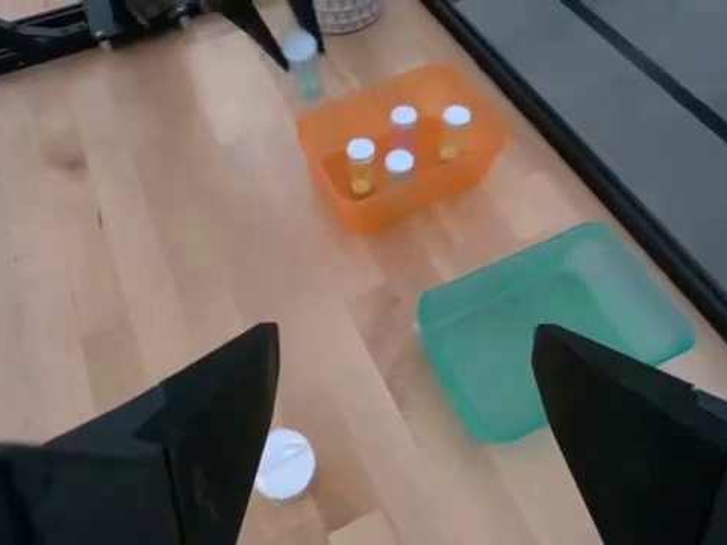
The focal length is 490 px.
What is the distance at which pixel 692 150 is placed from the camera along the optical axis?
5.555ft

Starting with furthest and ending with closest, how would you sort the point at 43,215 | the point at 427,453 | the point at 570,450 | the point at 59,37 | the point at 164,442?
the point at 59,37 > the point at 43,215 > the point at 427,453 > the point at 570,450 > the point at 164,442

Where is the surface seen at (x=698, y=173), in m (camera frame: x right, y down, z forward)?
(1.116, -0.330, 1.643)

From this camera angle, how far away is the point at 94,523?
1.97 inches

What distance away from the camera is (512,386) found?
42.8cm

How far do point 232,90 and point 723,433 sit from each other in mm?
645

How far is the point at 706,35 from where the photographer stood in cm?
200.4

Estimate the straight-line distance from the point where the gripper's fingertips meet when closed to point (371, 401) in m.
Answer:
0.329

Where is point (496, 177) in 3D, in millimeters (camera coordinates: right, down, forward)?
(146, -104, 544)

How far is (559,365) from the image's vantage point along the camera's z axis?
9.6 cm

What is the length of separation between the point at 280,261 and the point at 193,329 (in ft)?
0.350

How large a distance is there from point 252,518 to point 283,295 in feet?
0.636

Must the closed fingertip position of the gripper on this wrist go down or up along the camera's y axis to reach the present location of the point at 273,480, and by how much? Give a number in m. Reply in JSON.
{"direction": "down", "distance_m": 0.122}

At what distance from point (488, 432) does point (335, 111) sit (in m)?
0.348

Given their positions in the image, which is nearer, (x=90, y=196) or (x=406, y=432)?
(x=406, y=432)

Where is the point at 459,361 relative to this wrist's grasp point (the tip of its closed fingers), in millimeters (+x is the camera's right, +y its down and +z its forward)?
(77, 60, 331)

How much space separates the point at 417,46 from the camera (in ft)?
2.151

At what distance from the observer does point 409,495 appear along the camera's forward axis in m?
0.388

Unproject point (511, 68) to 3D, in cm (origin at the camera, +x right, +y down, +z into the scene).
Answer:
(18.0, -24.9, 60.2)

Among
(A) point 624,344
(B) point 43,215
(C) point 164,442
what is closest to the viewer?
(C) point 164,442

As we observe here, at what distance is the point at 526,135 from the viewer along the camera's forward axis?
1.878ft

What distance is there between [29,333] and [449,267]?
1.334ft

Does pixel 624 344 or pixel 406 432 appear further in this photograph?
pixel 624 344

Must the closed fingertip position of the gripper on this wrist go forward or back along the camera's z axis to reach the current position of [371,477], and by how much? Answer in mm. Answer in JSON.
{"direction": "forward", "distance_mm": 285}

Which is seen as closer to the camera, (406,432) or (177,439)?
(177,439)

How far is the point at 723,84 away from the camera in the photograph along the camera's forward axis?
1.866 m

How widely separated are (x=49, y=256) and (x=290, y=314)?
0.862ft
